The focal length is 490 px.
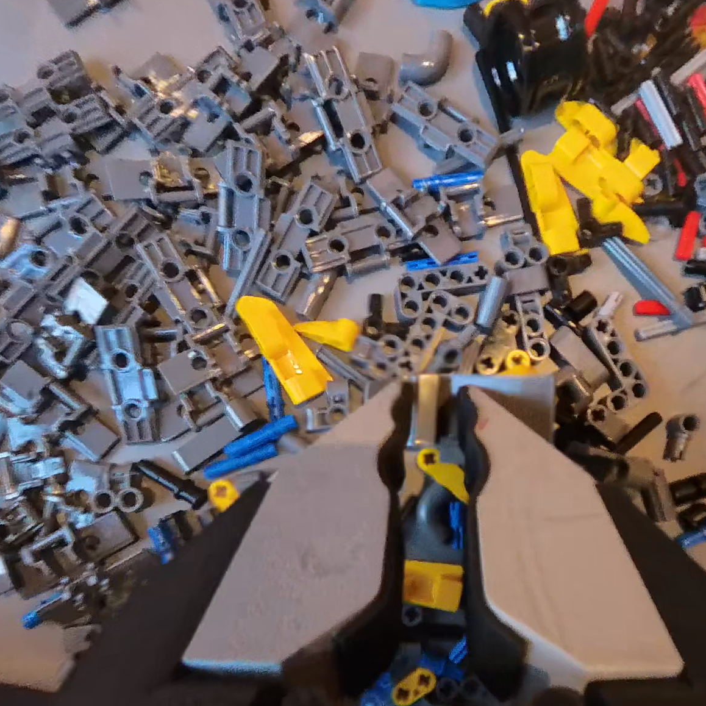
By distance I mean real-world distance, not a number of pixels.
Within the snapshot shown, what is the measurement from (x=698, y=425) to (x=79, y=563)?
0.20m

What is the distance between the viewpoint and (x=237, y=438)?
16.3cm

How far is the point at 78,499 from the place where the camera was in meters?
0.17

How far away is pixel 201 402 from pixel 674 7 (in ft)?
0.69

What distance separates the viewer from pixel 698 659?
51 millimetres

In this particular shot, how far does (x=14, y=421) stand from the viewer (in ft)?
0.58

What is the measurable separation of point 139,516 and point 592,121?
199 mm

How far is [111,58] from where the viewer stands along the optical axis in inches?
8.04

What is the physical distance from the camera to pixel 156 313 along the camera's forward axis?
18.1 cm

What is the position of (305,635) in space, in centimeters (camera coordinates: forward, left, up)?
(6.3, 0.6, -3.9)

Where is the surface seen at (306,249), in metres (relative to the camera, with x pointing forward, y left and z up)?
(0.169, 0.012, 0.030)

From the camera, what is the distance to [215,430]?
16.4 centimetres

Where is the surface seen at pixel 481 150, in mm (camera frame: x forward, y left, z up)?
(170, -44, 64)

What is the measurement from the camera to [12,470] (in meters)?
0.17

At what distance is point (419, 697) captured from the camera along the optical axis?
13.9 cm
